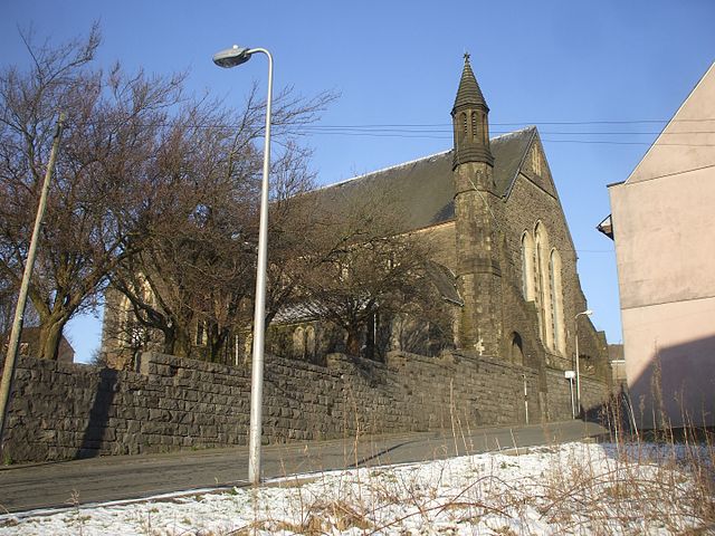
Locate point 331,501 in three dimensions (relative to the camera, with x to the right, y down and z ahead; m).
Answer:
(-0.23, 2.01, 5.88)

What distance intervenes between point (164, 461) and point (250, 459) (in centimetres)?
479

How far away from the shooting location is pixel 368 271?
2356 centimetres

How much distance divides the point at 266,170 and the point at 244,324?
9256 mm

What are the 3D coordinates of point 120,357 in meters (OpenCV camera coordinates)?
(-11.80, 4.47, 34.09)

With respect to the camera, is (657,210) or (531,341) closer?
(657,210)

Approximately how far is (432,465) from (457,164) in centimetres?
2714

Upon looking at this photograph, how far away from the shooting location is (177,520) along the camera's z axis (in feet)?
17.8

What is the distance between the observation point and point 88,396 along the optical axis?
41.4 feet

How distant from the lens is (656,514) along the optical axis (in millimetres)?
5465

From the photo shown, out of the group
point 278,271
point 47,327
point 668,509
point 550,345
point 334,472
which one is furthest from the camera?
point 550,345

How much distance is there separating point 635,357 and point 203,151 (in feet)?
38.3

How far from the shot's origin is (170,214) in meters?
15.9

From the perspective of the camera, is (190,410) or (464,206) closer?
(190,410)

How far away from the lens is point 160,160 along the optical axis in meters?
16.6

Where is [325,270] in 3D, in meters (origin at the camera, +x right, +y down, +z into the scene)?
(-0.95, 0.08, 20.42)

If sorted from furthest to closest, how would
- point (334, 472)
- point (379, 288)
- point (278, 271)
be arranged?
point (379, 288) > point (278, 271) > point (334, 472)

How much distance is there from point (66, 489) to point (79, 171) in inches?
354

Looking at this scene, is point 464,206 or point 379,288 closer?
point 379,288

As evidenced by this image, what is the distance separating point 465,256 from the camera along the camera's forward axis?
109 ft

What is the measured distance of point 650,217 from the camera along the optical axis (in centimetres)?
1574

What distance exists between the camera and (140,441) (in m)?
13.4

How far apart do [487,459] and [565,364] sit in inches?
1297
